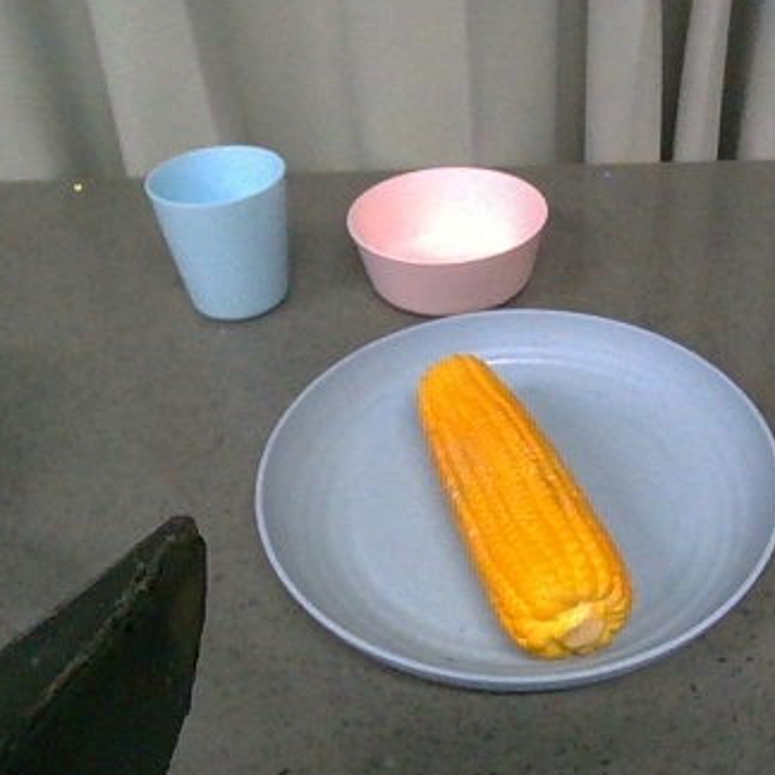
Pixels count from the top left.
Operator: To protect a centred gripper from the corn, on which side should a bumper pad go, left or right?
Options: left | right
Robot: right
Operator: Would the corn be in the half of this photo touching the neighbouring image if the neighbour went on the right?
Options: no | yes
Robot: yes
